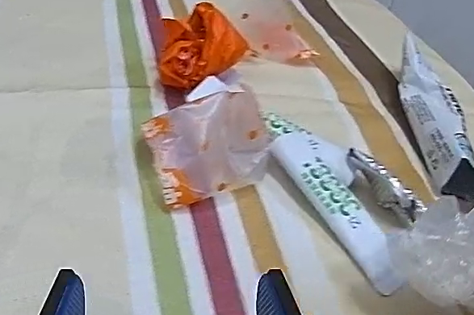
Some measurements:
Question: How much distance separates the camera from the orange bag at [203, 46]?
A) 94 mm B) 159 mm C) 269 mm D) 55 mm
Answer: C

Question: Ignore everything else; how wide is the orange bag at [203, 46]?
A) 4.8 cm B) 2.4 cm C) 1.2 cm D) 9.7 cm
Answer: A

